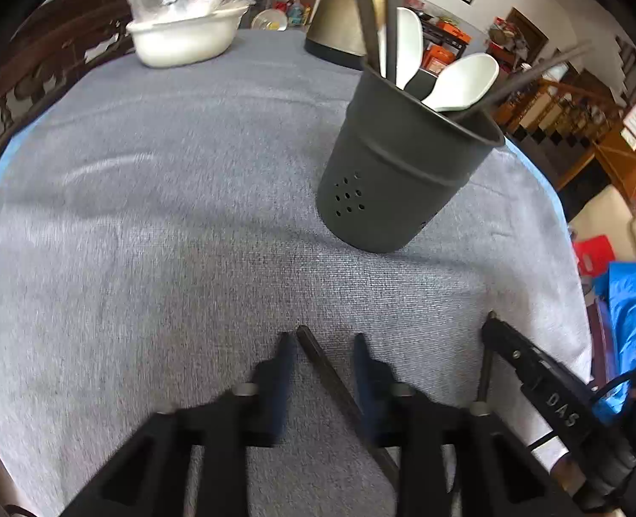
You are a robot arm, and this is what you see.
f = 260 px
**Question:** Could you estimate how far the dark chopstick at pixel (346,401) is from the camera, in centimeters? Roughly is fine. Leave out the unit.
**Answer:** 12

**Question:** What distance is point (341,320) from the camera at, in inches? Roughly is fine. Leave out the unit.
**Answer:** 6

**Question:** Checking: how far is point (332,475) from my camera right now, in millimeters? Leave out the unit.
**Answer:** 101

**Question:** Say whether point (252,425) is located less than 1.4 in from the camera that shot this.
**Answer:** No.

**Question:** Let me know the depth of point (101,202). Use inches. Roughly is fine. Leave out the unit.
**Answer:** 5

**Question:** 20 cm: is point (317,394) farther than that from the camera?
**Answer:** No.

